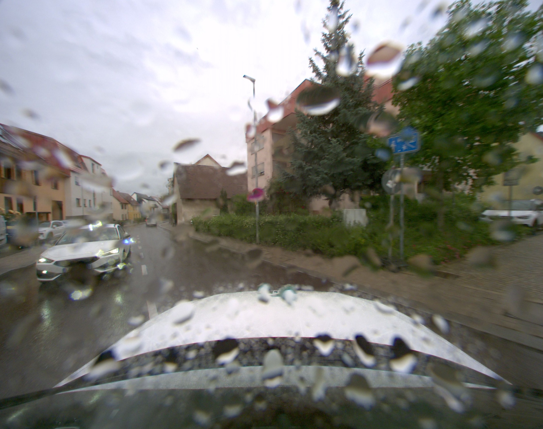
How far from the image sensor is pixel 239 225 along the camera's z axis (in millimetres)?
12266

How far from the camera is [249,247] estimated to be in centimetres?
969

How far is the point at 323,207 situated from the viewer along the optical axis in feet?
55.1

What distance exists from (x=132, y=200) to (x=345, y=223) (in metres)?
75.9

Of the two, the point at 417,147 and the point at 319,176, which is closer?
the point at 417,147

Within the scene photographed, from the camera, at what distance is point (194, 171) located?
99.5 ft

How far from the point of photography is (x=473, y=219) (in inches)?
414

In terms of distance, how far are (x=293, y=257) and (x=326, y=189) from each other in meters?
3.70

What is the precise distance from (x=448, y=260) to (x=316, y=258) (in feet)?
11.5

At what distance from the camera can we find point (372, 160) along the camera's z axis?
25.3 ft

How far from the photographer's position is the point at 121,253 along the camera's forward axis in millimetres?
6189

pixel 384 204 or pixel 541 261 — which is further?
pixel 384 204

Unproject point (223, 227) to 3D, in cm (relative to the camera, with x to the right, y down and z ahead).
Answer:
(-359, 97, 1405)

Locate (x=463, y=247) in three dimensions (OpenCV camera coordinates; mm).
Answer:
(5720, 1032, 6193)

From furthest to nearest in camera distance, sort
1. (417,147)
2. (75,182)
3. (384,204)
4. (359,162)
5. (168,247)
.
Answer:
1. (75,182)
2. (384,204)
3. (168,247)
4. (359,162)
5. (417,147)

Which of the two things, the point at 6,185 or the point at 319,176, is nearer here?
the point at 319,176

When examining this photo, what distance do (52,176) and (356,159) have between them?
3120 centimetres

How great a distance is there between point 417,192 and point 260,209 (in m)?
12.4

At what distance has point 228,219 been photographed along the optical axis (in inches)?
528

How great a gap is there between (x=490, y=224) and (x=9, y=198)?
3049 cm

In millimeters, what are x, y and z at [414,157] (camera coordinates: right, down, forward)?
(4402, -1740, 6417)

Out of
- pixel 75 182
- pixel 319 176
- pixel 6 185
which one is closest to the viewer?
pixel 319 176

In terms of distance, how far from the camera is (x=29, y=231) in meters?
12.0
